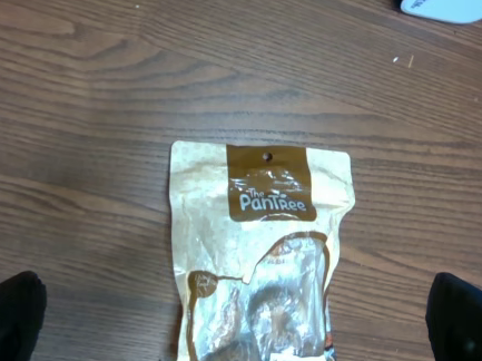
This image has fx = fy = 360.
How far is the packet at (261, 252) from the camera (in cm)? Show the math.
True span ~ 14.1 cm
Opposite edges: (173, 252), (338, 252)
Span in the image = 338 - 173 = 165 px
Depth = focal length * true span / span in the image = 360 * 14.1 / 165 = 30.8 cm
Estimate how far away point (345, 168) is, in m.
0.319
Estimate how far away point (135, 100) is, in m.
0.282
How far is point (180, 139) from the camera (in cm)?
28.9
